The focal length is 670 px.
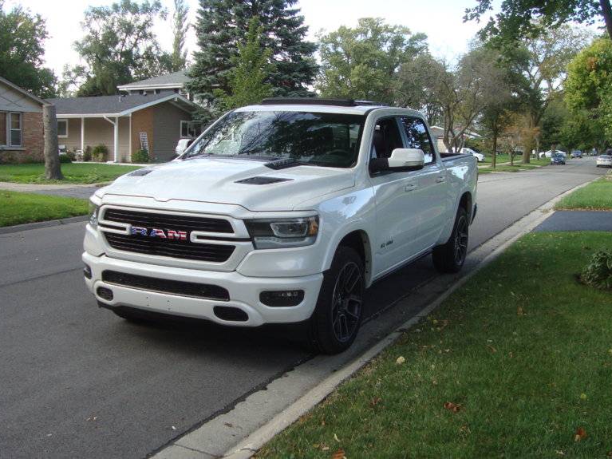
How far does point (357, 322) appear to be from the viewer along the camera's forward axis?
5.60 m

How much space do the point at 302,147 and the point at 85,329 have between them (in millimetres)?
2510

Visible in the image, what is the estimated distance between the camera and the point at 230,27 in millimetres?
37481

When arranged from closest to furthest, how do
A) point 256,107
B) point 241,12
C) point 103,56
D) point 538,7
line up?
point 256,107 → point 538,7 → point 241,12 → point 103,56

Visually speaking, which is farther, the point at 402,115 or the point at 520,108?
the point at 520,108

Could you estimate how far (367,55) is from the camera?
66068mm

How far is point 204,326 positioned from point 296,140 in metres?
2.13

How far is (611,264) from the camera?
294 inches

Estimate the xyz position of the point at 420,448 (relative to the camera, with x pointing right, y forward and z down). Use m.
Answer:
(0.61, 3.55, 1.15)

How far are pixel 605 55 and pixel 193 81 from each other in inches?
1096

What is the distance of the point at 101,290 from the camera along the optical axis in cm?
518

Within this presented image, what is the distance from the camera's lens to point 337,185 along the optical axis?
5400mm

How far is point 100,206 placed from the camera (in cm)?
524

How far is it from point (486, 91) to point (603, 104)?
14821 mm

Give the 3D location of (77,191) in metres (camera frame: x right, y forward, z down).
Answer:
(-6.22, 18.44, -1.02)

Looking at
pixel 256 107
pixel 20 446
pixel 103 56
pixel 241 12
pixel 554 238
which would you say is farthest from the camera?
pixel 103 56

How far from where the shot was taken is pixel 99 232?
5255 millimetres

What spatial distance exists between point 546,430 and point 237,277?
7.25 feet

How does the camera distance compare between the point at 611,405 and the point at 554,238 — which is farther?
the point at 554,238

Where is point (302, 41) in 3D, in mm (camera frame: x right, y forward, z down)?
(-221, 37348, -10393)

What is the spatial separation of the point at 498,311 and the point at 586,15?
5.35 metres

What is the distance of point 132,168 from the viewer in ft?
105

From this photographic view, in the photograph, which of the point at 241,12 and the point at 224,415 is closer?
the point at 224,415
